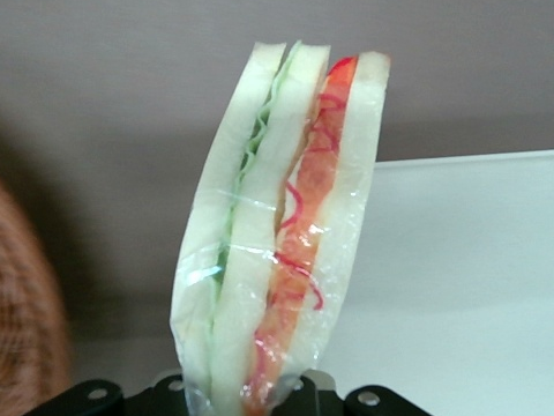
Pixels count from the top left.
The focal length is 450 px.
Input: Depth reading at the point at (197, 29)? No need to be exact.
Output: 24 cm
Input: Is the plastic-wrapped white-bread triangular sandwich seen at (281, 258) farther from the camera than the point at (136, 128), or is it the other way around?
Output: the point at (136, 128)
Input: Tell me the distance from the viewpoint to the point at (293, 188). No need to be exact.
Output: 12 cm
